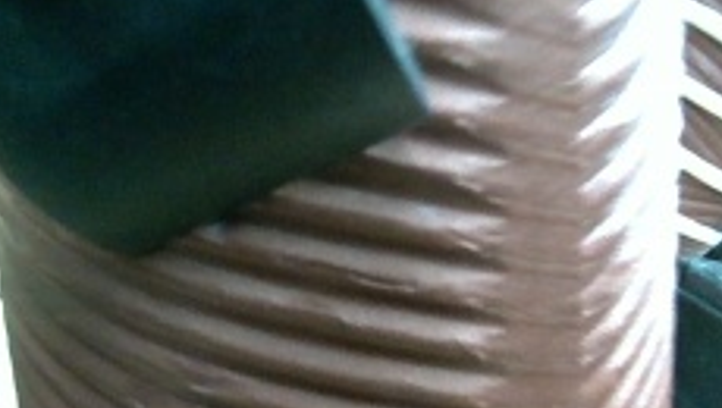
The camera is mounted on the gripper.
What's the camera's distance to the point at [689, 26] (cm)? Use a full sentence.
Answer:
The estimated depth of the point at [689, 26] from the camera is 17.6 centimeters.
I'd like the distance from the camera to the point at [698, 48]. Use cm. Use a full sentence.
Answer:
The point at [698, 48] has a depth from the camera of 17.6 centimeters.
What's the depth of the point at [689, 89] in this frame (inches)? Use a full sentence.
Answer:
The point at [689, 89] sits 7.0 inches from the camera.
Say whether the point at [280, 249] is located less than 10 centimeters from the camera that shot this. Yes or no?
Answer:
yes
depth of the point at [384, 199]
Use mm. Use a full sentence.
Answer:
The depth of the point at [384, 199] is 45 millimeters.
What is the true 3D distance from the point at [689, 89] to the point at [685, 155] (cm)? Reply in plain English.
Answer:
Straight-line distance, the point at [689, 89] to the point at [685, 155]: 1.6 centimeters.
